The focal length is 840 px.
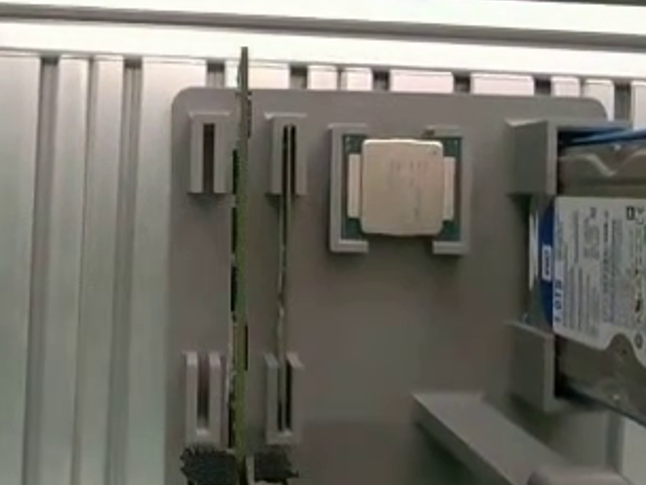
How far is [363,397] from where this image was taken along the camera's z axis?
0.406m

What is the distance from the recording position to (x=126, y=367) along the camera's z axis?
0.391m

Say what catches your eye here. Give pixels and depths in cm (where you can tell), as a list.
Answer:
- holder [367, 348]: 40.5 cm
- blue-white label [644, 286]: 31.8 cm
- ram [244, 286]
- square silver processor chip [403, 185]: 38.9 cm

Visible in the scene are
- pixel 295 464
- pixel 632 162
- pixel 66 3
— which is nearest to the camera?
pixel 632 162

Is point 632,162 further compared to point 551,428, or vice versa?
point 551,428

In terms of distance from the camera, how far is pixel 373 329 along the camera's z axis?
1.327ft

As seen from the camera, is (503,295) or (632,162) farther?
(503,295)

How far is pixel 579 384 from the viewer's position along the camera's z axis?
36.6cm

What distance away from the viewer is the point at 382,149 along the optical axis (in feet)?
1.269

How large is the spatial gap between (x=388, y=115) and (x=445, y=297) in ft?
0.295

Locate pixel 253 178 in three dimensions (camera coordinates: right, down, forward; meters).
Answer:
(-0.033, -0.030, 0.390)

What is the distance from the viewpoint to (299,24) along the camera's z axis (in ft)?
1.320

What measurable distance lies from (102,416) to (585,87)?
282 millimetres

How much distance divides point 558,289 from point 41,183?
23.7 cm

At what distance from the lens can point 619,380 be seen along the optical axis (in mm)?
335

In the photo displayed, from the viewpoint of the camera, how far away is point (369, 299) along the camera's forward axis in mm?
403

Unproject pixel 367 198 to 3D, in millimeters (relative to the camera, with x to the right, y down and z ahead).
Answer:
(19, -21, 387)

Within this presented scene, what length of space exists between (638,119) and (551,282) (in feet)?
0.339
